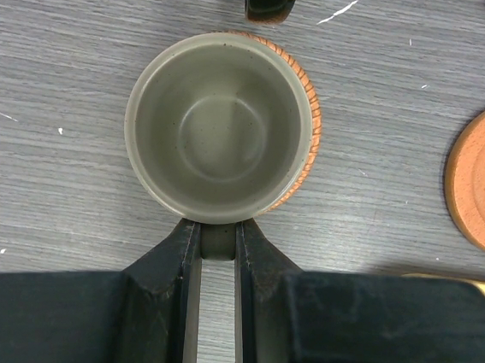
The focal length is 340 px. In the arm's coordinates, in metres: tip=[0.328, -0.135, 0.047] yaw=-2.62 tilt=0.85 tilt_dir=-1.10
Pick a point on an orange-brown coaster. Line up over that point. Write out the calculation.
Orange-brown coaster: pixel (470, 167)
Where the gripper would land: (214, 218)
Error right in the picture: about 0.136 m
Error up in the picture: about 0.023 m
Picture right, in the arm's axes = (cos(yaw), sin(yaw)) = (cos(-2.62), sin(-2.62)) = (-0.867, -0.498)
Picture up, in the arm's axes = (-sin(yaw), cos(yaw)) = (0.498, -0.867)
Move = error right * picture right + error up * picture up = 0.136 * (-0.867, -0.498) + 0.023 * (0.498, -0.867) = (-0.106, -0.088) m
Target = tip + move = (0.328, -0.135) + (-0.106, -0.088) = (0.222, -0.223) m
Length of the move = sqrt((-0.106)^2 + (-0.088)^2) = 0.138 m
Lined up to begin with (within 0.02 m)? 0.138 >= 0.02, so no
